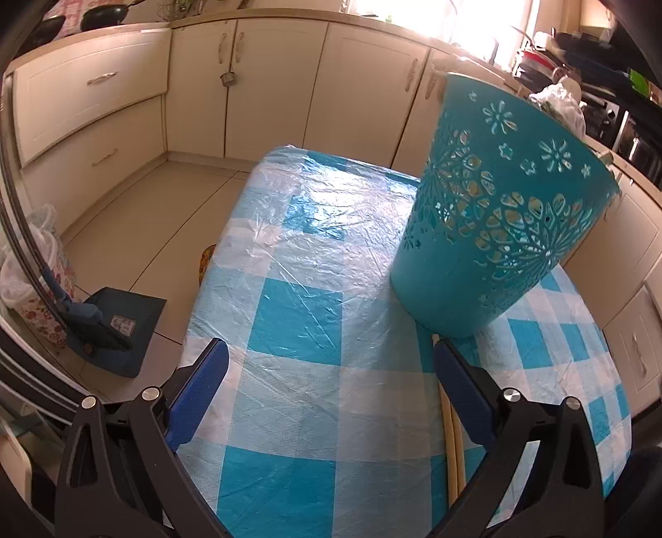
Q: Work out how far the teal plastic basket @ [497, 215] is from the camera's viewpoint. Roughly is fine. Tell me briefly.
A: It's about 103 millimetres away.
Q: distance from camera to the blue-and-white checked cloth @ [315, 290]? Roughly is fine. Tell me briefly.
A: Its depth is about 180 millimetres.
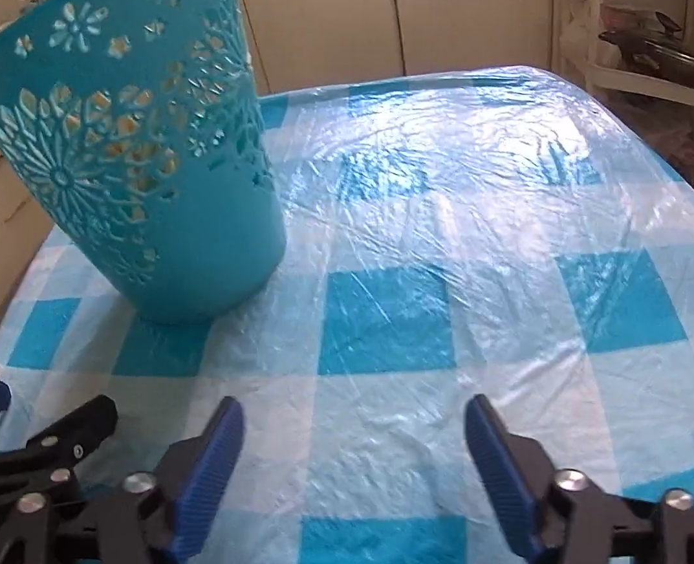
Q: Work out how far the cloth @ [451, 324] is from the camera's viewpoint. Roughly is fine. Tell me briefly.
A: It's about 163 millimetres away.
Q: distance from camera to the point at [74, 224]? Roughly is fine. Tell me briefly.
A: Its depth is about 134 millimetres.
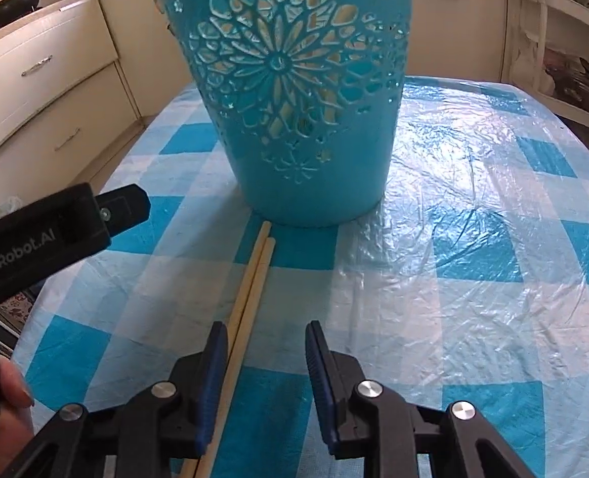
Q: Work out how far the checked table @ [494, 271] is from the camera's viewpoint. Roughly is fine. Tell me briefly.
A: It's about 148 millimetres away.
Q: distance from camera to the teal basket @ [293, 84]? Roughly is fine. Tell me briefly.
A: Its depth is about 114 millimetres.
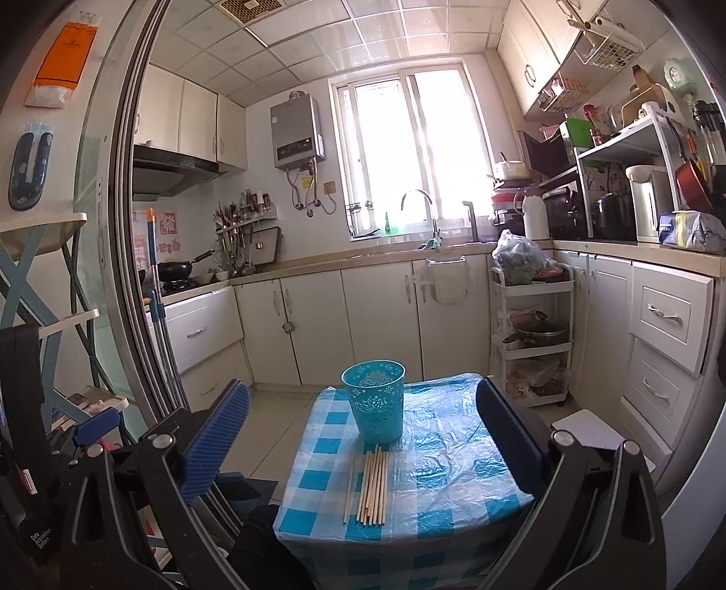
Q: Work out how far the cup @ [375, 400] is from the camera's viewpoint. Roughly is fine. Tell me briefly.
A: It's about 529 millimetres away.
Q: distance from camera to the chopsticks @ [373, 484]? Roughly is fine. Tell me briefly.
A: Its depth is about 439 millimetres.
